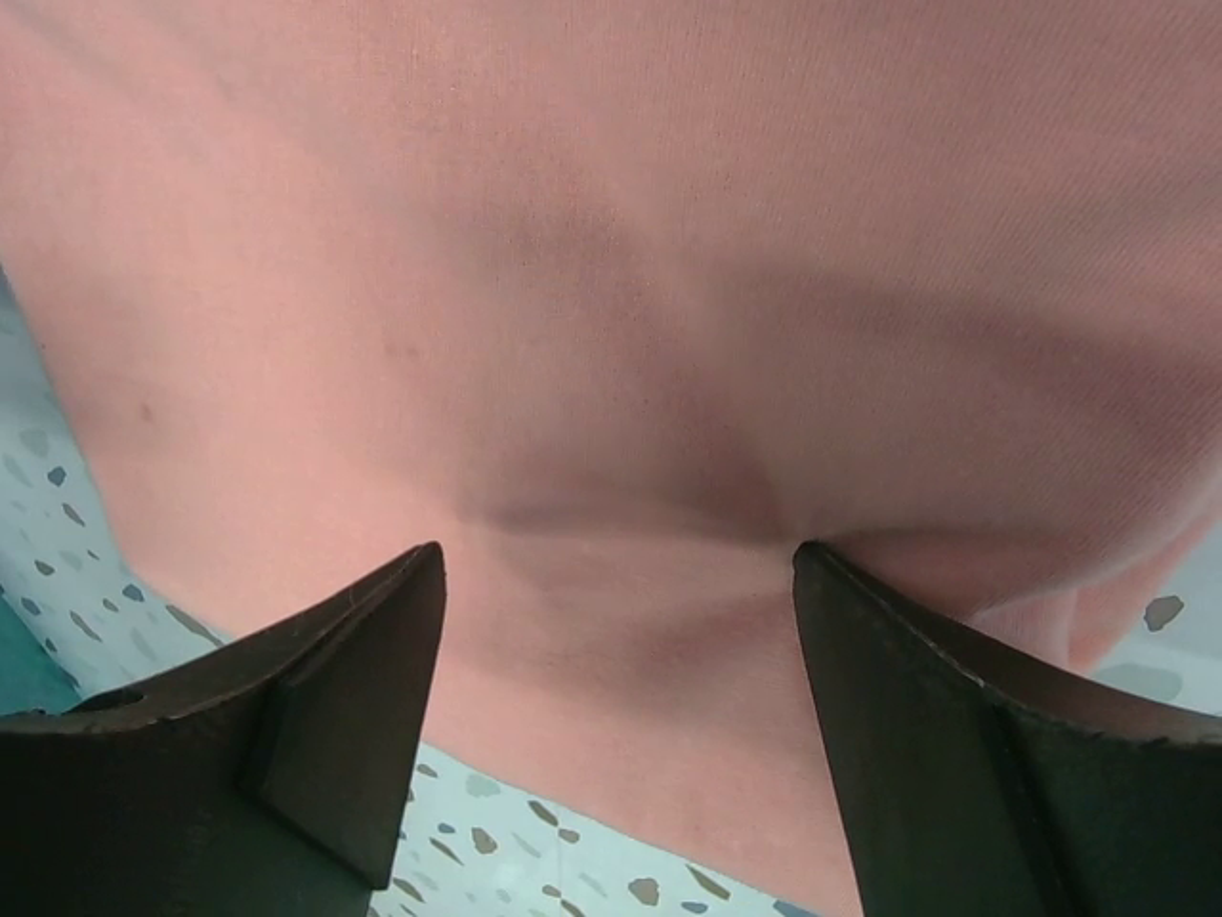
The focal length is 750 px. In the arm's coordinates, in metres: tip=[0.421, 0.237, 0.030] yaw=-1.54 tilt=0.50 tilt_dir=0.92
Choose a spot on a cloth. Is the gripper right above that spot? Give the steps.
Cloth: pixel (621, 300)
Going straight down, the gripper lands at: (625, 551)
Offset right in the image ≈ 0.002 m
Offset up in the image ≈ 0.055 m
Image right, in the arm's axes = (cos(yaw), sin(yaw)) = (cos(-1.54), sin(-1.54)) = (0.031, -1.000)
Image up, in the arm's axes = (-sin(yaw), cos(yaw)) = (1.000, 0.031)
Move = offset right · image right + offset up · image up = 0.002 · (0.031, -1.000) + 0.055 · (1.000, 0.031) = (0.055, 0.000) m
Target = tip + move = (0.421, 0.237) + (0.055, 0.000) = (0.476, 0.237) m
Length of the move = √(0.055² + 0.000²) = 0.055 m
Lined up (within 0.02 m)? 0.055 ≥ 0.02, so no
